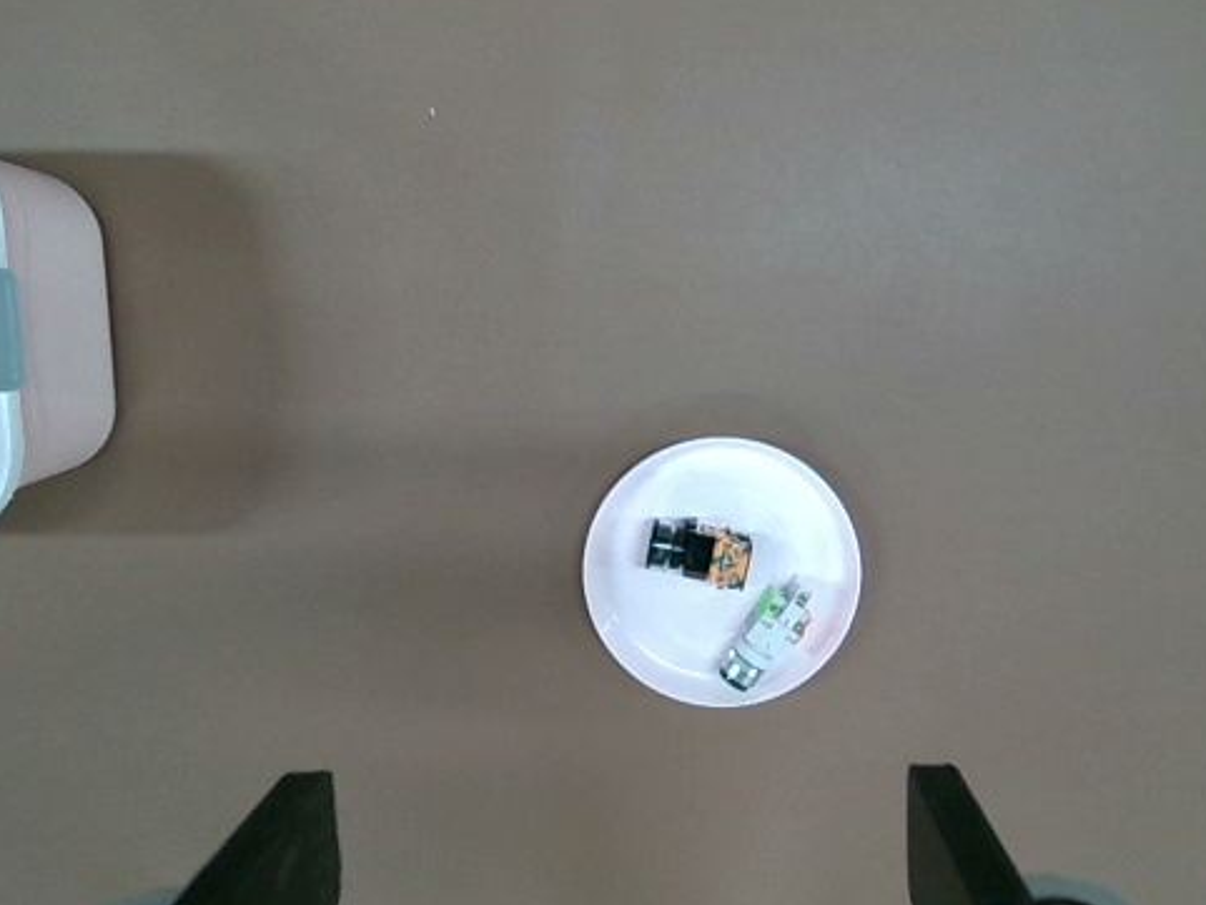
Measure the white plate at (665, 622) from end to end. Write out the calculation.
Physical size ≈ 18.5 cm
Edge pixels: (582, 572), (858, 572)
Size in the image = 858 - 582 = 276 px
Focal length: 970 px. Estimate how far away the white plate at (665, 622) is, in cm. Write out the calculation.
Depth = focal length * physical size / size in the image = 970 * 18.5 / 276 = 65.0 cm
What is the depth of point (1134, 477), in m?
0.64
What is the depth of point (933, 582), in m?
0.66
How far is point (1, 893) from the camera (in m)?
0.72
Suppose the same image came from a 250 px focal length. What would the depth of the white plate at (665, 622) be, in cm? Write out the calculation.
Depth = focal length * physical size / size in the image = 250 * 18.5 / 276 = 16.8 cm
